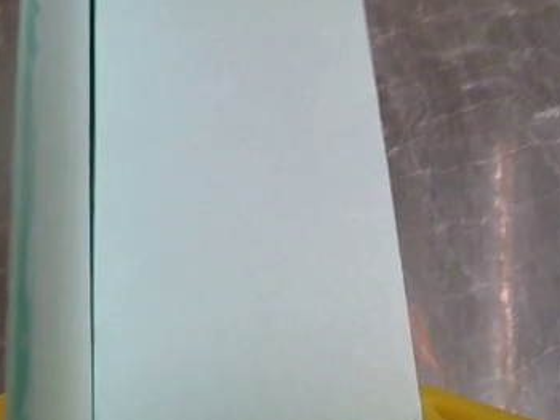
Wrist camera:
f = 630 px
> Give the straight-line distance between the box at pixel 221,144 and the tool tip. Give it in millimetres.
approx 42 millimetres
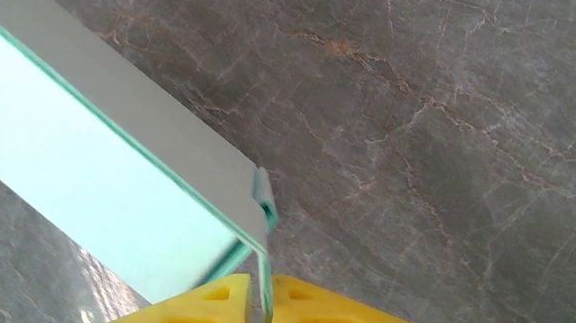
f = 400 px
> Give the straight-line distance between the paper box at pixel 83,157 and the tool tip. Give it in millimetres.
approx 56 millimetres
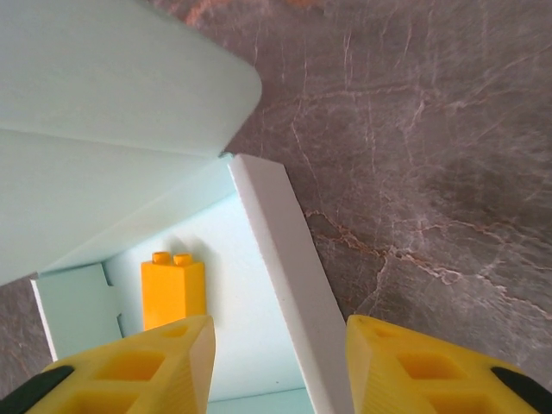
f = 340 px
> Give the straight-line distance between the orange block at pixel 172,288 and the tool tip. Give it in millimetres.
approx 95 millimetres
